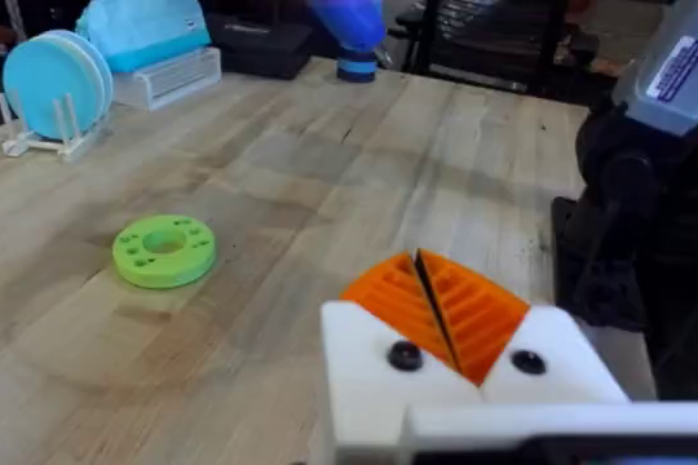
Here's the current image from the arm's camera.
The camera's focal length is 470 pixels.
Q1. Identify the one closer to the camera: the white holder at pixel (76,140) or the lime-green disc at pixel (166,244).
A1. the lime-green disc

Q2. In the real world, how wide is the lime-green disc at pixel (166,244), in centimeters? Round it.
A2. 9 cm

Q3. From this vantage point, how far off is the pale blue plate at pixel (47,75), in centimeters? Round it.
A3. 56 cm

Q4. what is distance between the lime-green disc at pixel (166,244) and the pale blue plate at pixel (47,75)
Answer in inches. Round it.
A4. 12 in

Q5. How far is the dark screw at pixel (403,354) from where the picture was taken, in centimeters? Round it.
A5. 11 cm

